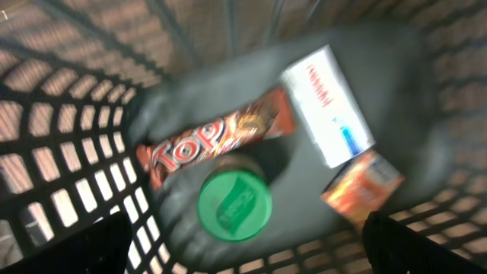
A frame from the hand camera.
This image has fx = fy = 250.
<question>Is the orange-and-white packet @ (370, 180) wider than what fits between fingers that open to 10 cm? Answer yes or no.</question>
<answer>No</answer>
<question>Toward the orange-and-white packet in the image: is the white cardboard Panadol box @ (318, 88) moved up or down?</question>
<answer>Down</answer>
